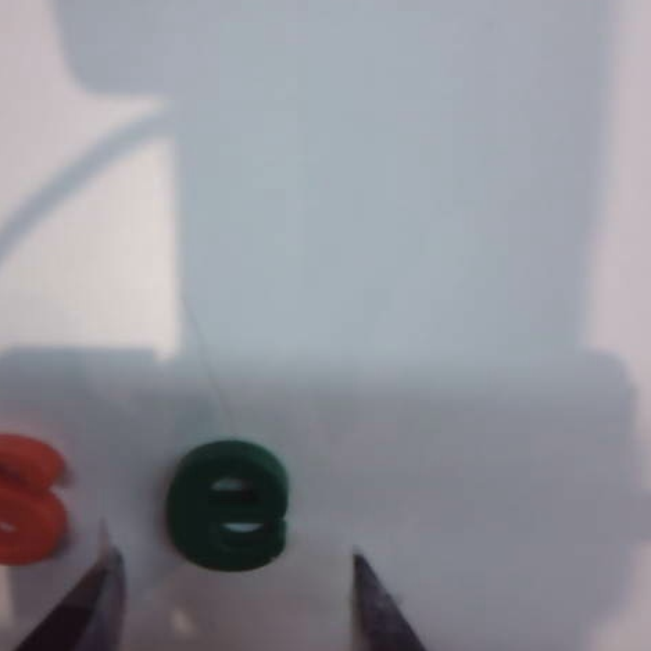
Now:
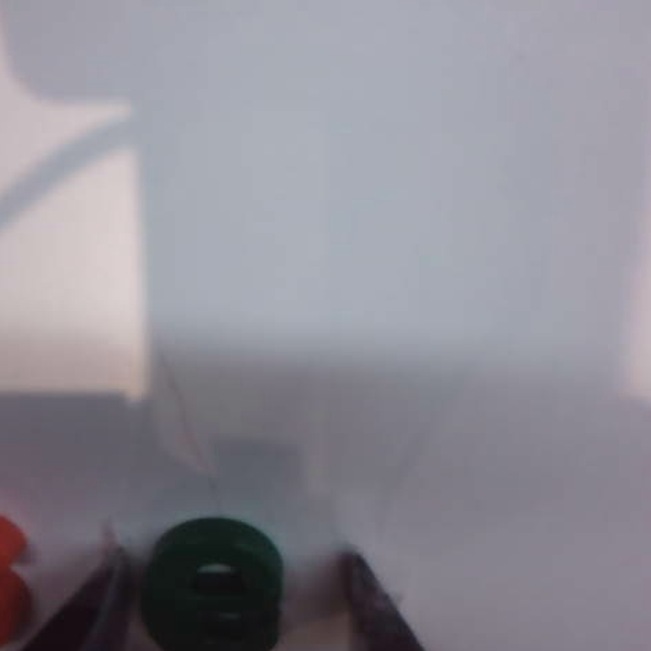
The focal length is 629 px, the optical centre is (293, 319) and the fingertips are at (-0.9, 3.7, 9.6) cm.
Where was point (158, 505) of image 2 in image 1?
[182, 433]
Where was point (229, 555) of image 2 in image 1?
[241, 468]
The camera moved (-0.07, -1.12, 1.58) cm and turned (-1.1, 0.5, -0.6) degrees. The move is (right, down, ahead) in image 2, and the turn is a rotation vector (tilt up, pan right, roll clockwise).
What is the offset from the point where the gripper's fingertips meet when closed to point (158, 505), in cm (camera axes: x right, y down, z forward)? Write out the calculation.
In image 1: (182, 433)
Lens distortion: small
Without the rotation = (182, 433) rotated by (1.1, -0.5, 0.6) degrees = (176, 420)
Shift in y = 420 − 505 = -85 px
Pixels from centre = 420 − 319 = 101 px
Depth = (focal length × move down − pixels from centre × move ahead) / shift = (629 × (-1.12) − 101 × 1.58) / (-85) = (-704.48 − 159.58) / (-85) = -864.06 / (-85) = 10.2 cm
Right of the camera = (x − centre x) × depth / focal length = (158 − 293) × 10.2 / 629 = -2.2 cm
Down from the camera = (y − centre y) × depth / focal length = (505 − 319) × 10.2 / 629 = 3.0 cm
Offset = (right, down, depth) − fingertips = (-2.2, 3.0, 10.2) − (-0.9, 3.7, 9.6) = (-1.3, -0.7, 0.6) cm
Would closing now pinch that exact spot? maybe
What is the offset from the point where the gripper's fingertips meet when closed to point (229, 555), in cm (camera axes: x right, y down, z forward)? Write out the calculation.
In image 1: (241, 468)
Lens distortion: small
Without the rotation = (241, 468) rotated by (1.1, -0.5, 0.6) degrees = (234, 455)
Shift in y = 455 − 555 = -100 px
Pixels from centre = 455 − 319 = 136 px
Depth = (focal length × move down − pixels from centre × move ahead) / shift = (629 × (-1.12) − 136 × 1.58) / (-100) = (-704.48 − 214.88) / (-100) = -919.36 / (-100) = 9.2 cm
Right of the camera = (x − centre x) × depth / focal length = (229 − 293) × 9.2 / 629 = -0.9 cm
Down from the camera = (y − centre y) × depth / focal length = (555 − 319) × 9.2 / 629 = 3.5 cm
Offset = (right, down, depth) − fingertips = (-0.9, 3.5, 9.2) − (-0.9, 3.7, 9.6) = (0.0, -0.2, -0.4) cm
Would closing now pinch that exact spot? yes
